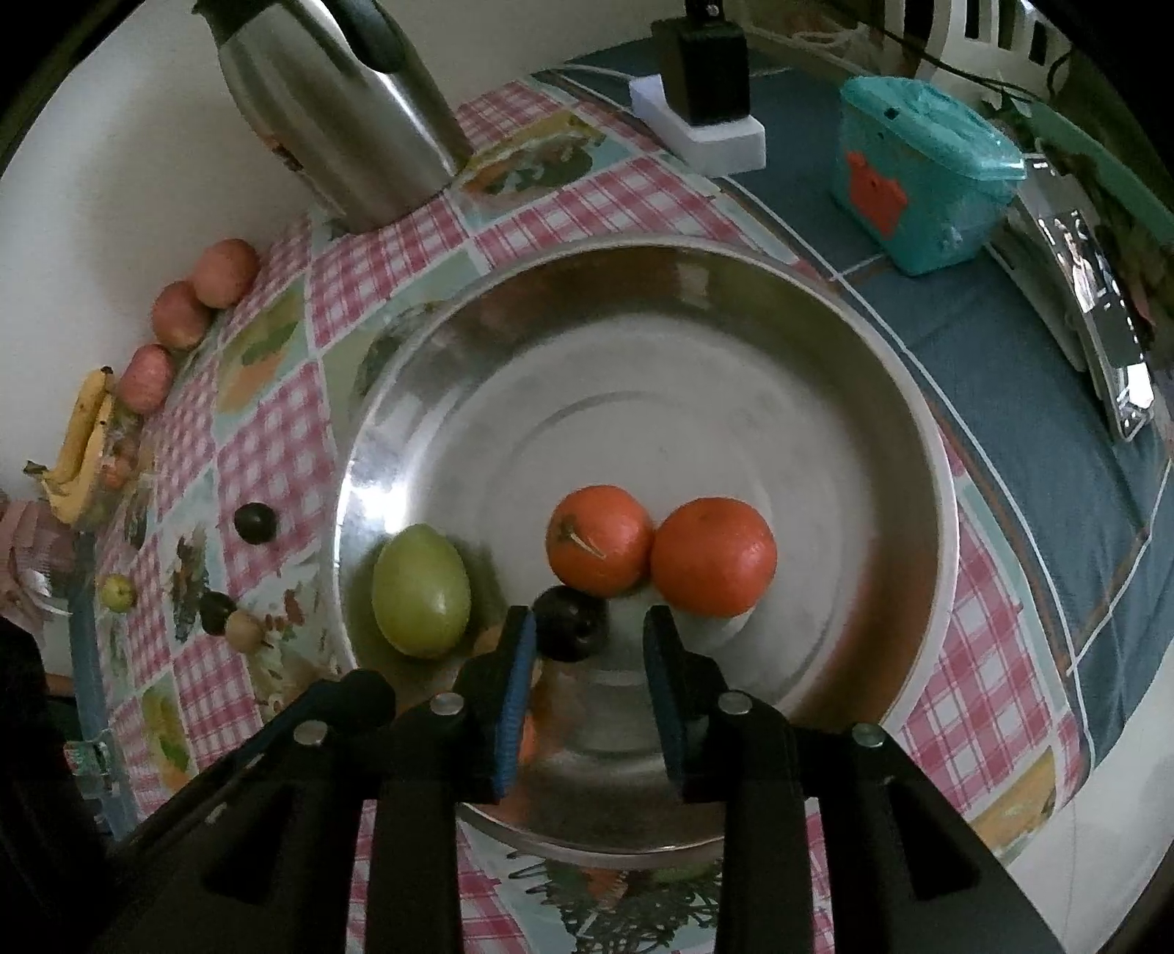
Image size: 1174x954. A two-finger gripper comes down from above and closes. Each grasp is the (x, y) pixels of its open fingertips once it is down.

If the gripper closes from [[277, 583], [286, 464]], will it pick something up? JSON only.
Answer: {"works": false, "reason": "slips"}

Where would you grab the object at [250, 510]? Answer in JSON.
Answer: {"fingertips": [[255, 564], [271, 487]]}

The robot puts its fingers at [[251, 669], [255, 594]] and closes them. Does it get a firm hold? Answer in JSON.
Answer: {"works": true}

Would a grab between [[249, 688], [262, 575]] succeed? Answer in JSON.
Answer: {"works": true}

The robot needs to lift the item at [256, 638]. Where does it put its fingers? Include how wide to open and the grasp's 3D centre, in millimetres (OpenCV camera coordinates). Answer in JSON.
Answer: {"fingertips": [[252, 593], [255, 671]], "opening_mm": 45, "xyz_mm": [-192, 74, 200]}

